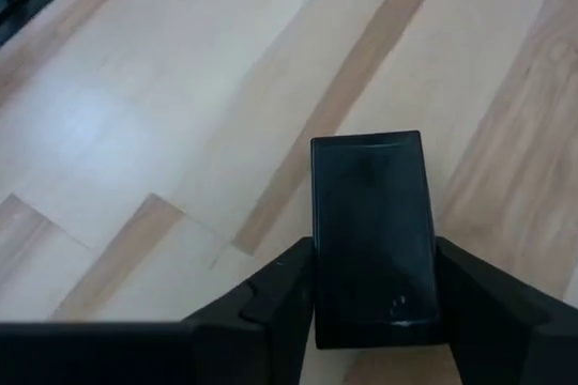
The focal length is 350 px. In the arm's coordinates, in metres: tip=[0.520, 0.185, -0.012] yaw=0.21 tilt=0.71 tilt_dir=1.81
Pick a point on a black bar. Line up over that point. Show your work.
Black bar: pixel (373, 237)
Going straight down, the gripper lands at: (374, 253)
Gap right in the image ≈ -0.002 m
Gap up in the image ≈ -0.001 m
Image right, in the arm's axes = (cos(yaw), sin(yaw)) = (cos(0.21), sin(0.21)) = (0.978, 0.208)
Image up, in the arm's axes = (-sin(yaw), cos(yaw)) = (-0.208, 0.978)
Move = gap right × image right + gap up × image up = -0.002 × (0.978, 0.208) + (-0.001) × (-0.208, 0.978) = (-0.002, -0.001) m
New position = tip + move = (0.520, 0.185) + (-0.002, -0.001) = (0.518, 0.184) m
Distance to move = √((-0.002)² + (-0.001)²) = 0.002 m
Lined up before moving (within 0.02 m)? 0.002 < 0.02, so yes
